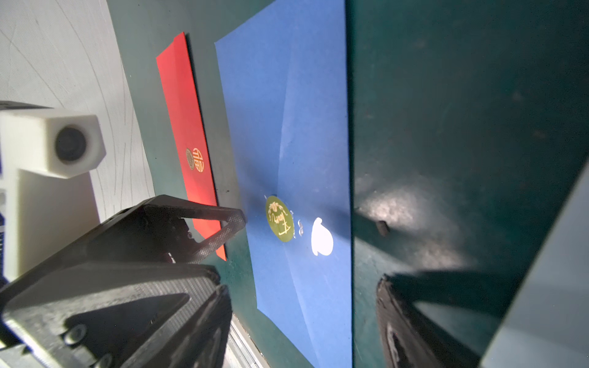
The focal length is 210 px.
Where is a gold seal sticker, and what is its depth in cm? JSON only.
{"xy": [279, 216], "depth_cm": 14.2}
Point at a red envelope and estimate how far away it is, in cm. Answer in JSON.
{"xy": [175, 68], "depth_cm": 21.8}
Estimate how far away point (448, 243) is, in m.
0.072
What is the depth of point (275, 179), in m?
0.134
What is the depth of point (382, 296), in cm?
9.1
